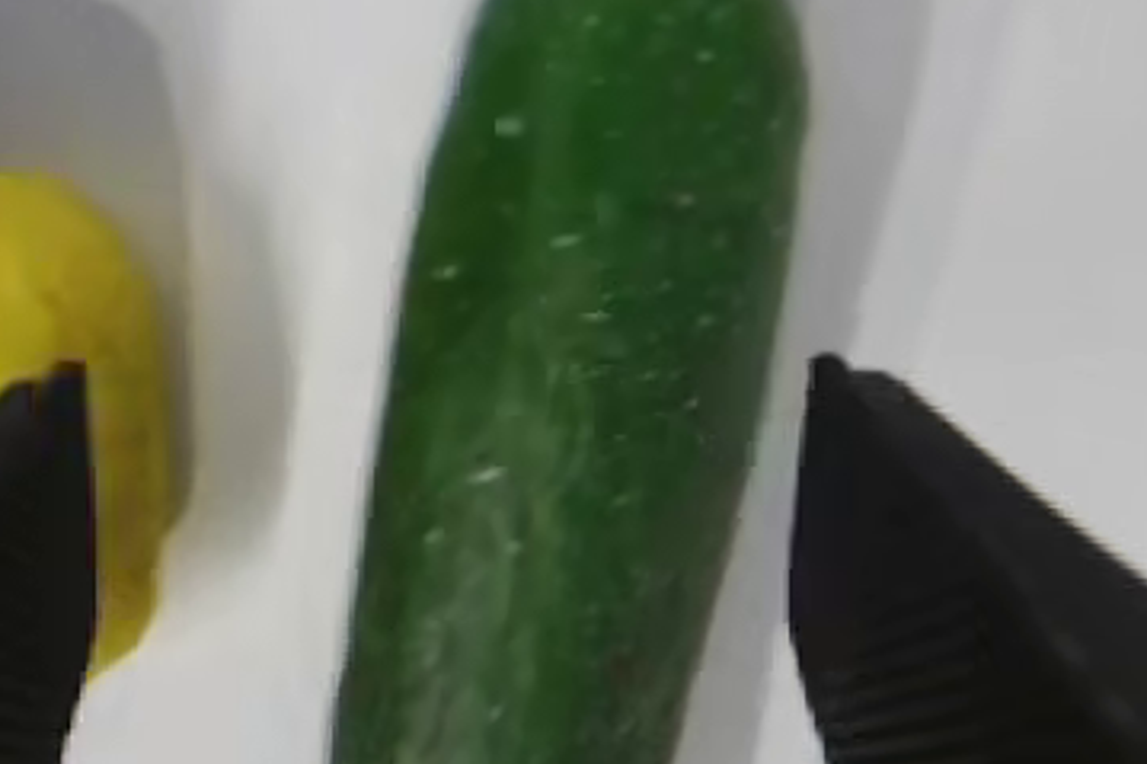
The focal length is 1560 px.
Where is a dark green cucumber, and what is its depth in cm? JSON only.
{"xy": [605, 234], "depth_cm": 17.4}
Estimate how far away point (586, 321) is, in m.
0.176
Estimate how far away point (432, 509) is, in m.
0.189
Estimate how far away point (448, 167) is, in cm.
19.1
